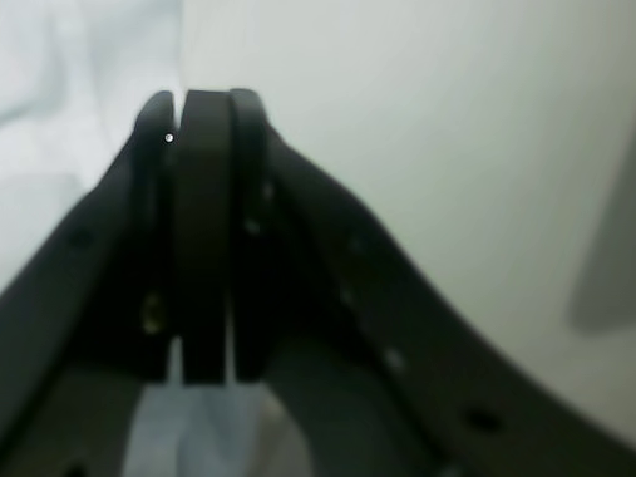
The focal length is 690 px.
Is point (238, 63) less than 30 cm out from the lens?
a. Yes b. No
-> a
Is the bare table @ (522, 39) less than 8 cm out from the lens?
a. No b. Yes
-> a
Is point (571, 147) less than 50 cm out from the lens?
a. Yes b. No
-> a
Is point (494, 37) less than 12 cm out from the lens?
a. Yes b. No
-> b
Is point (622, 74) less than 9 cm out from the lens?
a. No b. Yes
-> a
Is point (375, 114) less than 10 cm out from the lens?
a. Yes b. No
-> b
